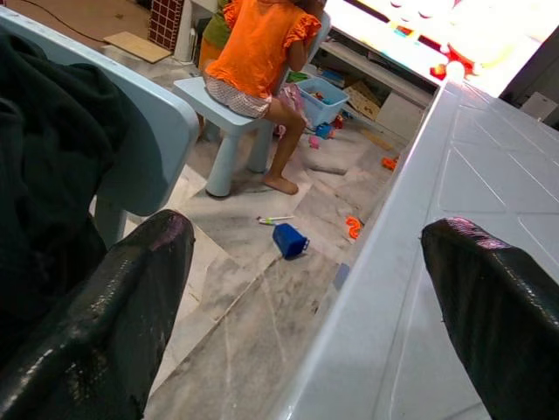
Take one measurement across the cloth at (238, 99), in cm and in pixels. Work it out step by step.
Real size ≈ 20.7 cm
Edges: (207, 89), (267, 109)
Apparent size = √((267 − 207)² + (109 − 89)²) = 63 px
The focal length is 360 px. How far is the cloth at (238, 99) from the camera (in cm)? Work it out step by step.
Depth = focal length × real size / apparent size = 360 × 20.7 / 63 = 118.3 cm
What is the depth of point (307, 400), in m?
0.12
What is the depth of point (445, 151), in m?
0.37
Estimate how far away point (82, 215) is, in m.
0.30
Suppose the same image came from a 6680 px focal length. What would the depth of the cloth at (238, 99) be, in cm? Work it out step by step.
Depth = focal length × real size / apparent size = 6680 × 20.7 / 63 = 2194.9 cm
